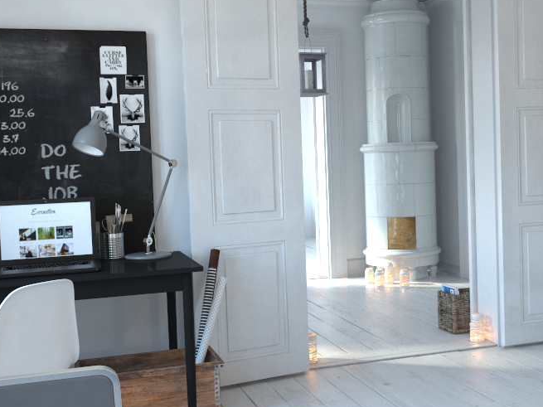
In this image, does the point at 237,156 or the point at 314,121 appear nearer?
the point at 237,156

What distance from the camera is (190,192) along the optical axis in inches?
150

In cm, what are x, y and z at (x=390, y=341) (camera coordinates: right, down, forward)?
(78, 91, 483)

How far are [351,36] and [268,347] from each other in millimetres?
4295

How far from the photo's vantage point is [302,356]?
13.6 ft

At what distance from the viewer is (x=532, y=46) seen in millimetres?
4462

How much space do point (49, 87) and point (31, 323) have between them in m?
1.55

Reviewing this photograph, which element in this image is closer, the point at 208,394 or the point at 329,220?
the point at 208,394

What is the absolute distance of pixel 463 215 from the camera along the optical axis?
23.3 ft

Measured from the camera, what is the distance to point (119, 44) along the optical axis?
3.81 m

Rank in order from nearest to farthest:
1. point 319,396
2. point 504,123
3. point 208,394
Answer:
point 208,394 → point 319,396 → point 504,123

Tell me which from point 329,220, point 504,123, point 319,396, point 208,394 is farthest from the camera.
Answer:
point 329,220

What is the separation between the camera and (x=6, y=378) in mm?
1487

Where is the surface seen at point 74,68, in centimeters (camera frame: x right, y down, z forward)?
(-100, -69, 375)

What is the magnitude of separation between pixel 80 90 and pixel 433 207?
433 cm

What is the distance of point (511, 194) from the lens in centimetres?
446

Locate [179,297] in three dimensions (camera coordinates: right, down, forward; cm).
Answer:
(-50, 51, 401)

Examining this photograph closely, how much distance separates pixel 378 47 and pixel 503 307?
3.38 metres

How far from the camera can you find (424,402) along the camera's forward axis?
11.8 ft

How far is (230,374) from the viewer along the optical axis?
13.0 ft

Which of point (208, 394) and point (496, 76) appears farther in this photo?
point (496, 76)

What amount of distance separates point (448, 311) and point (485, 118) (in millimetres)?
1352

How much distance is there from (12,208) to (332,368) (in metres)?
2.00
